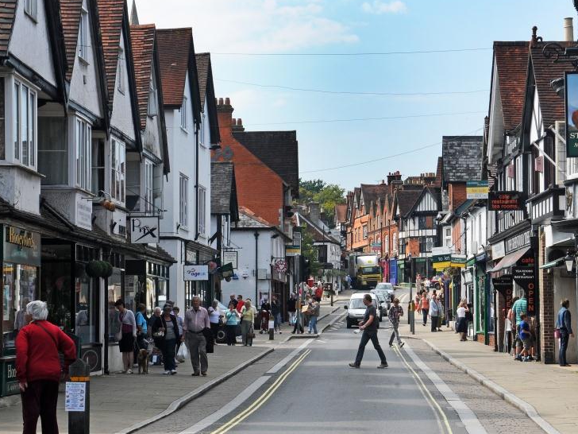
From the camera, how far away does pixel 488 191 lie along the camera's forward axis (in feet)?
127

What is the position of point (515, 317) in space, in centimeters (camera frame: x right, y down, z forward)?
(681, 302, 3335)

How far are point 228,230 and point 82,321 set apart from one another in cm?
3255

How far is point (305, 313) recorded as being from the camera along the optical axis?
55.3 metres

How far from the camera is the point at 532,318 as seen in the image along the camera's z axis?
32.6 meters

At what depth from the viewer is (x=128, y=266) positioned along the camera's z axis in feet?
101

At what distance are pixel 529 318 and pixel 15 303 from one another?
693 inches

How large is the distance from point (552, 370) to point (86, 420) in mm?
17809

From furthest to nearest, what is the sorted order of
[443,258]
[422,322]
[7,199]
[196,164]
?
[422,322] > [443,258] > [196,164] > [7,199]

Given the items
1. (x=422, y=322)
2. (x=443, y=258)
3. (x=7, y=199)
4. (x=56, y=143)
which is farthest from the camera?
(x=422, y=322)

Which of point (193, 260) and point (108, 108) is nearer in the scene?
point (108, 108)

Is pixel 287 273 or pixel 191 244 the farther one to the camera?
pixel 287 273

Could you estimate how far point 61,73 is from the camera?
75.6ft

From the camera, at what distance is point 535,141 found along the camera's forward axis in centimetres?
3327

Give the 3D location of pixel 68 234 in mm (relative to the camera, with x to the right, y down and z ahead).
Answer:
(-4409, 359, 22421)

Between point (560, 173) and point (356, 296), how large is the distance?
33.6 m

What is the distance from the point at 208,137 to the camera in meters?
47.7

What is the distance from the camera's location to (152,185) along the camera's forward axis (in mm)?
36056

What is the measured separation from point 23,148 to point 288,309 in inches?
2065

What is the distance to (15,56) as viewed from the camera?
19775 millimetres

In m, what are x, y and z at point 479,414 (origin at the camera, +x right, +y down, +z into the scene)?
(3.03, 3.14, 17.68)

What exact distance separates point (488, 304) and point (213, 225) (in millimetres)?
16441

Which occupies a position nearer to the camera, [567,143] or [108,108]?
[567,143]
